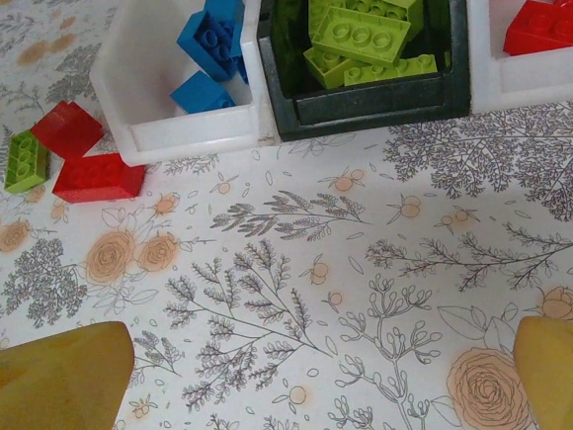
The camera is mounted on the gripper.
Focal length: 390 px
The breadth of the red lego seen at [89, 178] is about 35mm.
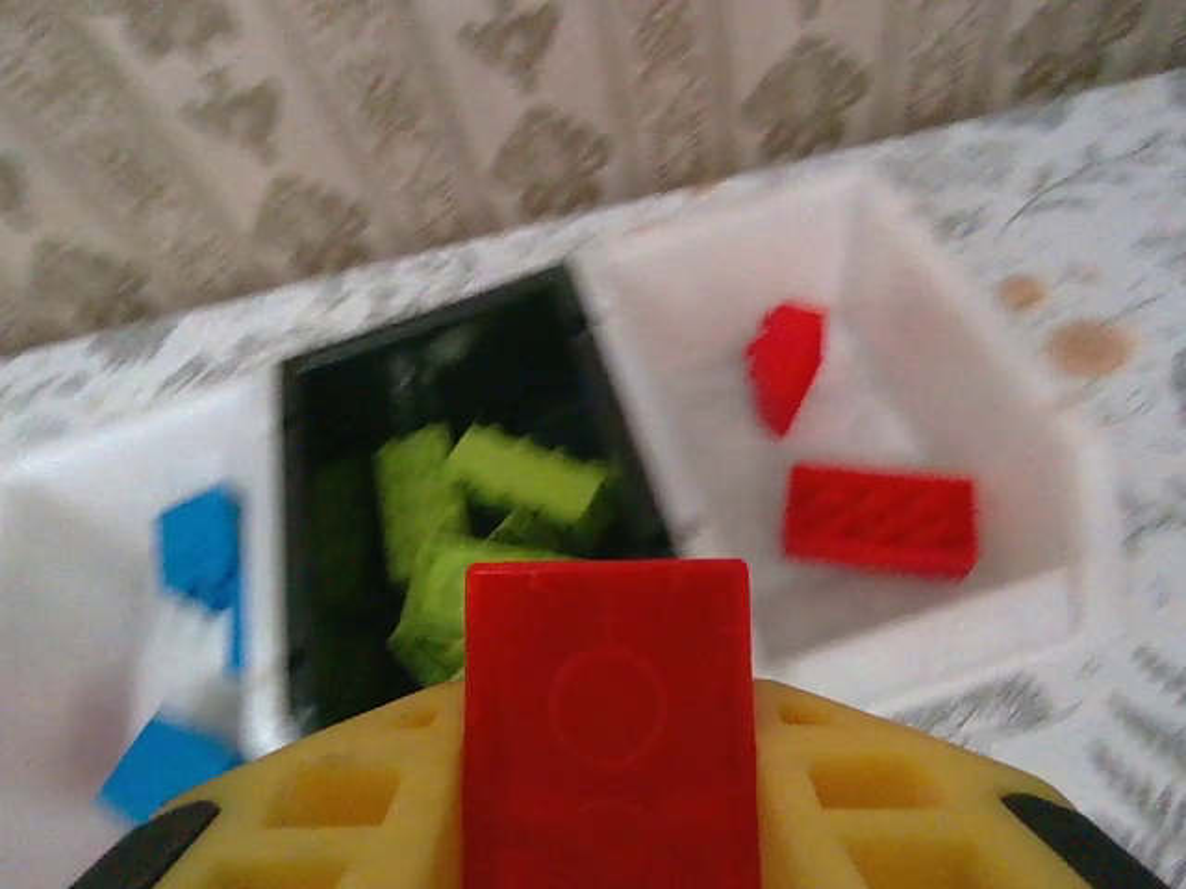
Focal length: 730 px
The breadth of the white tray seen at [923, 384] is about 119mm.
